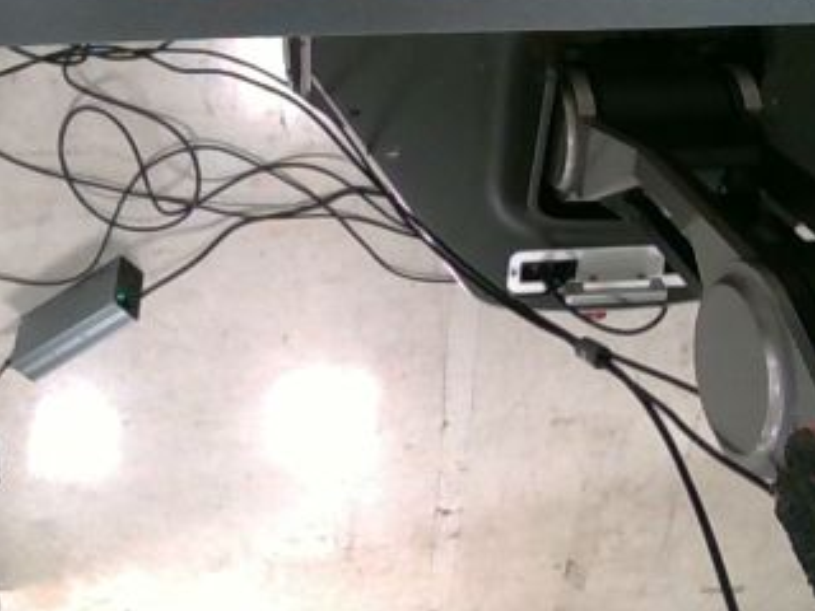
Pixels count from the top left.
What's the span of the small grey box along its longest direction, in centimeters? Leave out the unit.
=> 23
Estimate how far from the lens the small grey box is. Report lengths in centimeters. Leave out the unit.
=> 139
